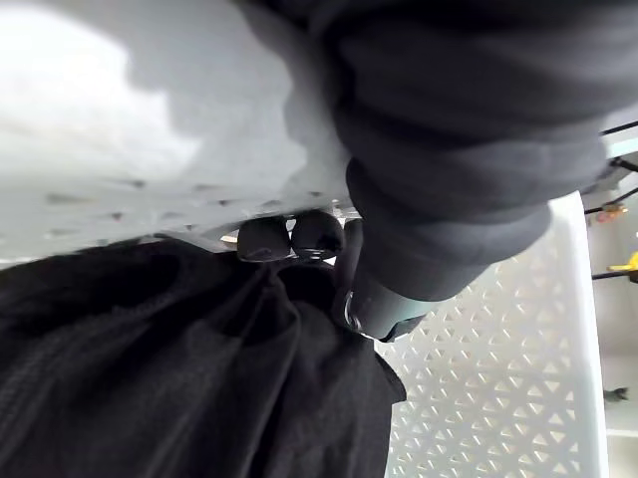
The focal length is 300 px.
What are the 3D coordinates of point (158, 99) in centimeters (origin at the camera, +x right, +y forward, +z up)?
(-2.6, 4.6, 2.3)

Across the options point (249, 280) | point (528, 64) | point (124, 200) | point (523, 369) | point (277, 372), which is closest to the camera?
point (528, 64)

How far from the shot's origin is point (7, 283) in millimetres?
85

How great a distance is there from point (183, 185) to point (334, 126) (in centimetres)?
3.4

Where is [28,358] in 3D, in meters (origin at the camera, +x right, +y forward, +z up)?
(-0.077, 0.077, -0.028)

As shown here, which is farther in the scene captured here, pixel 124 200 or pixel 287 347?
pixel 287 347

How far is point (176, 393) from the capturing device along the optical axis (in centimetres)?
8.9

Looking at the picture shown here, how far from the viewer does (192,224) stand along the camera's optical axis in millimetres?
89

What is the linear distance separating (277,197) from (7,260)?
7.1 centimetres

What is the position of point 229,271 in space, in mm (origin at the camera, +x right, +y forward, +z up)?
(-38, 117, -8)

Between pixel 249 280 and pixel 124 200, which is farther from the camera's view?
pixel 249 280

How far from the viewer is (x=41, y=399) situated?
77 mm

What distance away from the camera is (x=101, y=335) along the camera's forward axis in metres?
0.091

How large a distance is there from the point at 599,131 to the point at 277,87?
0.175ft

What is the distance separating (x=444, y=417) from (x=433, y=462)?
0.114 feet

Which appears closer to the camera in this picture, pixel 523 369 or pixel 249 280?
pixel 249 280

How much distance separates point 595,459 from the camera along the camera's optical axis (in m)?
0.146

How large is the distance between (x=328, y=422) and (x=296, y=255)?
0.196ft

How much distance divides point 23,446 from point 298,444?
7.1 cm

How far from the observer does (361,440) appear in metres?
0.106

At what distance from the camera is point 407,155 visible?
5.2 centimetres

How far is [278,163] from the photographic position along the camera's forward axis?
0.068 m

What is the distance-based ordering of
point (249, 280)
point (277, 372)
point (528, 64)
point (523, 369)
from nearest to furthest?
point (528, 64) → point (277, 372) → point (249, 280) → point (523, 369)
